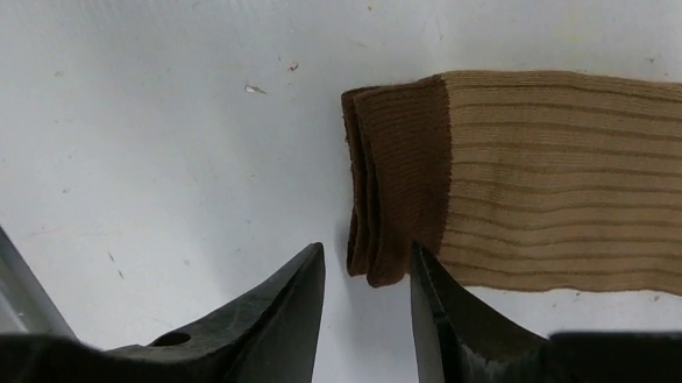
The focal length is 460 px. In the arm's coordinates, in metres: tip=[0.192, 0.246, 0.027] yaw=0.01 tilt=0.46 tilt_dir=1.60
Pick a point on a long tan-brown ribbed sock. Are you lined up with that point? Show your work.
Long tan-brown ribbed sock: at (541, 182)
Spot straight below the gripper: (366, 250)
Offset right in the image ≈ 0.057 m
Offset up in the image ≈ 0.021 m
Image right, in the arm's axes = (cos(yaw), sin(yaw)) = (cos(0.01), sin(0.01)) = (1.000, 0.010)
Image up, in the arm's axes = (-sin(yaw), cos(yaw)) = (-0.010, 1.000)
Move = offset right · image right + offset up · image up = 0.057 · (1.000, 0.010) + 0.021 · (-0.010, 1.000) = (0.057, 0.022) m
Target = tip + move = (0.192, 0.246) + (0.057, 0.022) = (0.249, 0.268) m
Length of the move = √(0.057² + 0.022²) = 0.061 m
Lined up (within 0.02 m)? 0.061 ≥ 0.02, so no
